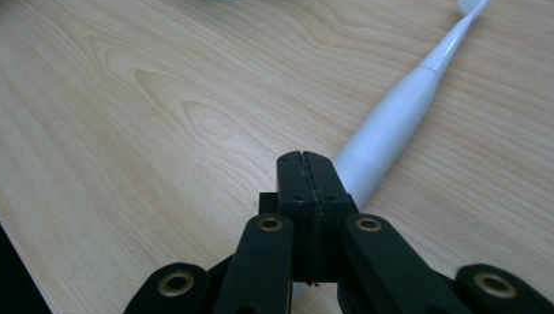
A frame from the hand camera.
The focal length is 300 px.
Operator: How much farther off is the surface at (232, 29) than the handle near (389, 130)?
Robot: 80 millimetres.
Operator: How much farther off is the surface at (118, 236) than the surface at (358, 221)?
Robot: 94 millimetres.
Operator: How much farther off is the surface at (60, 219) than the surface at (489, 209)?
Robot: 33 millimetres.
